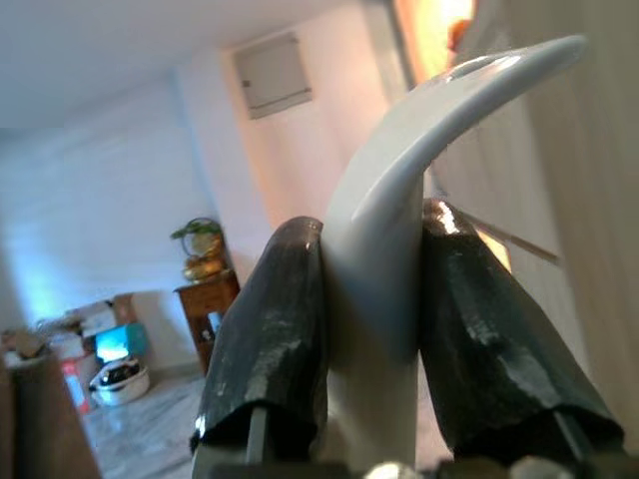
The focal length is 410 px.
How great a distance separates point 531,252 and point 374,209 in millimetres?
955

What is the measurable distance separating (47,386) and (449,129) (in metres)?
1.14

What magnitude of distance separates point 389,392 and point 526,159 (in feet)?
2.78

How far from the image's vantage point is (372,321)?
0.247 feet

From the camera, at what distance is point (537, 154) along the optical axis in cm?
75.9

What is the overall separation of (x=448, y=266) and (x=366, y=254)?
0.01 meters

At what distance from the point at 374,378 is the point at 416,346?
0.035 feet

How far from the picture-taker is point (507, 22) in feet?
2.70

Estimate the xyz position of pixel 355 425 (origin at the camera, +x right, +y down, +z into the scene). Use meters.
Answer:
(0.008, 0.041, 0.087)

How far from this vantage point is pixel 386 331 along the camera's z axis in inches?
3.01

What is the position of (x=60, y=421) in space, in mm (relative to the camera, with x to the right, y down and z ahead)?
(-595, 428, 930)

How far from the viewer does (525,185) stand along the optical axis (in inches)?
33.16

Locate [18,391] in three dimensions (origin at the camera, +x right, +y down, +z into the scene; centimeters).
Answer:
(-66.4, 34.4, 89.4)

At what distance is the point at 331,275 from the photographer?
0.07 meters

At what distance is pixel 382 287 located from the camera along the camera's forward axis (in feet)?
0.23

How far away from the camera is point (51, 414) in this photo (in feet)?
3.01

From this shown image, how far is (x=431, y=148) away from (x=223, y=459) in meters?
0.07

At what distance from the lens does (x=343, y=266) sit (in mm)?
71
